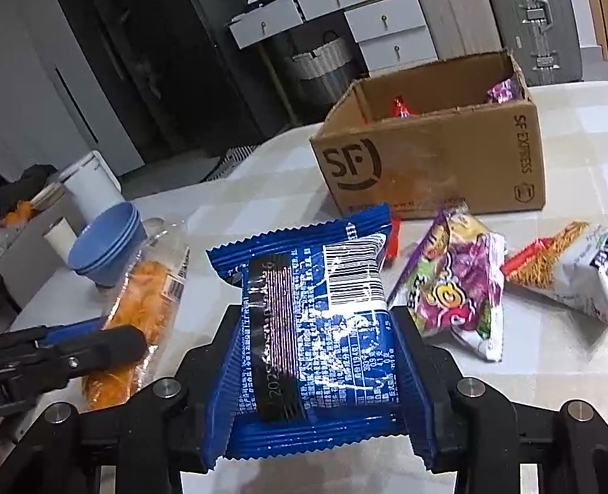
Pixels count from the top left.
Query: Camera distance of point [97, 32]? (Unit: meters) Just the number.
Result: 2.29
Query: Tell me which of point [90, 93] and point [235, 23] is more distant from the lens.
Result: point [90, 93]
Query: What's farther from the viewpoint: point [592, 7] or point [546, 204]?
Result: point [592, 7]
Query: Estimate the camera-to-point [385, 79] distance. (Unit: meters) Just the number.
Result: 0.43
